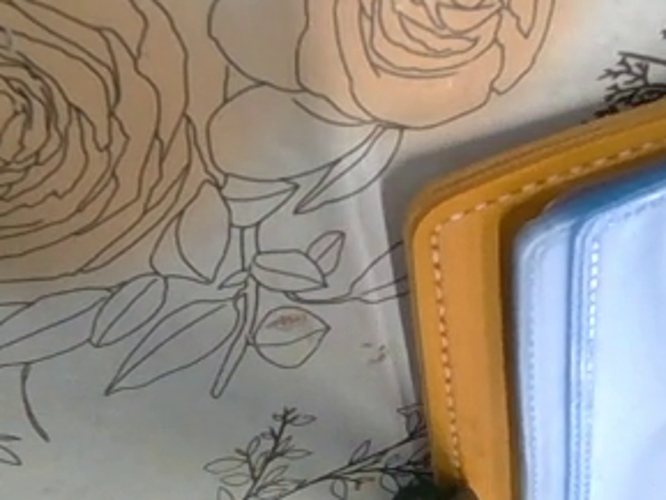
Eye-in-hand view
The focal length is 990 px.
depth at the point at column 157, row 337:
113 millimetres
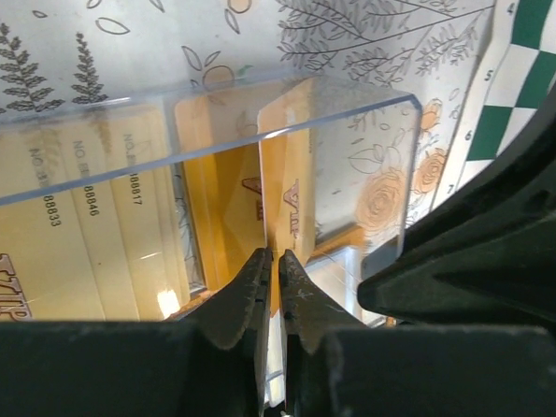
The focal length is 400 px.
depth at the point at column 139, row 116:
130 millimetres
